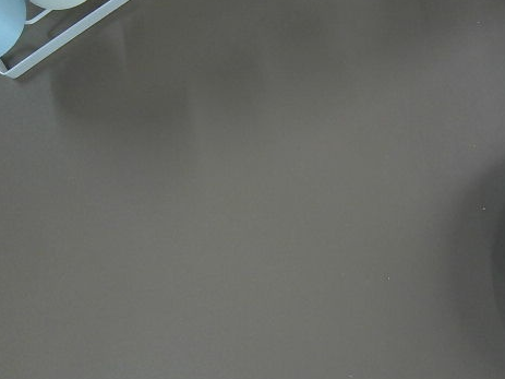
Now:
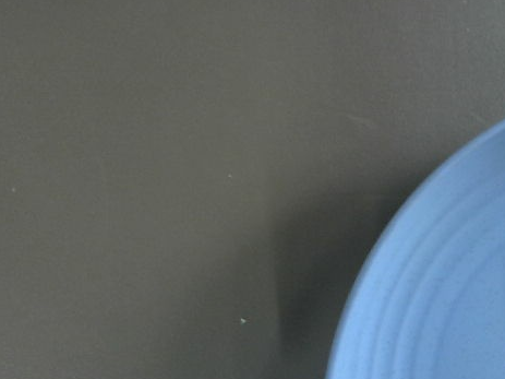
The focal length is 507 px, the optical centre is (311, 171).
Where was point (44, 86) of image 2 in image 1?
[397, 113]
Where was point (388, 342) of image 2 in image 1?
out of view
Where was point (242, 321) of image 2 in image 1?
[483, 209]
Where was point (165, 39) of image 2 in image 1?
[443, 91]
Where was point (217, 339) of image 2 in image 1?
[473, 216]
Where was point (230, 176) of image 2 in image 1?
[474, 145]
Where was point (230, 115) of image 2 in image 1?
[472, 119]
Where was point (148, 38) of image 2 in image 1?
[437, 91]
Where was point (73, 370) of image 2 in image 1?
[413, 230]
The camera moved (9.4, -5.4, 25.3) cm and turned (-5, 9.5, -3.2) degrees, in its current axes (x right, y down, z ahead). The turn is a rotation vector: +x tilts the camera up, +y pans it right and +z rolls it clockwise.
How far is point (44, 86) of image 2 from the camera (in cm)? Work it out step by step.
In image 1: (397, 113)
Lens distortion: small
Without the rotation = (397, 113) rotated by (5, -9.5, 3.2) degrees = (317, 71)
Shift in x = 317 − 44 = 273 px
Pixels from centre = 317 − 311 = 6 px
Depth = (focal length × move right − pixels from centre × move ahead) / shift = (507 × 9.4 − 6 × 25.3) / 273 = (4765.8 − 151.8) / 273 = 4614 / 273 = 16.9 cm
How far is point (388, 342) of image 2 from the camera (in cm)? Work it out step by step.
In image 1: out of view, so can't triangulate
Depth ≈ 17.9 cm
